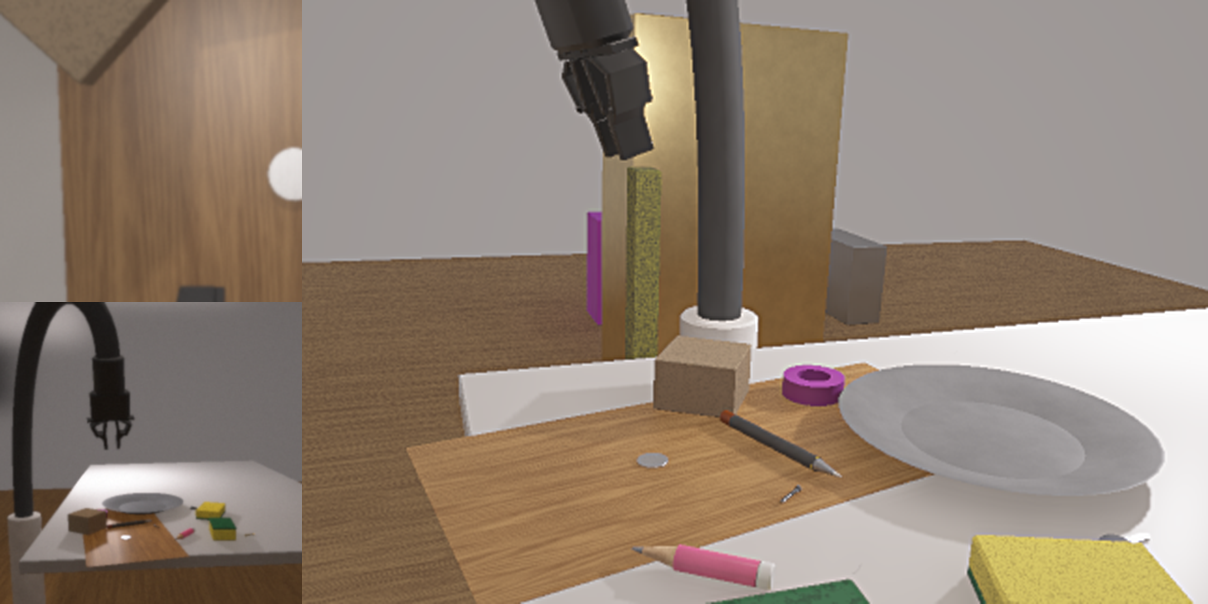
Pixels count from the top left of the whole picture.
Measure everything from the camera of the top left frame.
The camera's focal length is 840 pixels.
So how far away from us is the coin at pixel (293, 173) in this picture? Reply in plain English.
Roughly 372 mm from the viewpoint.

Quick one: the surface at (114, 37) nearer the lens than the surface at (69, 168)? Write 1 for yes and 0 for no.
1

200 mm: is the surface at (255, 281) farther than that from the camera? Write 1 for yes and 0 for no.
1

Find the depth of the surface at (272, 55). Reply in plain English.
372 mm or so.

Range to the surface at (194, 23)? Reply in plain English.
The surface at (194, 23) sits about 373 mm away.

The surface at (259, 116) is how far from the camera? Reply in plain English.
Its depth is about 373 mm.

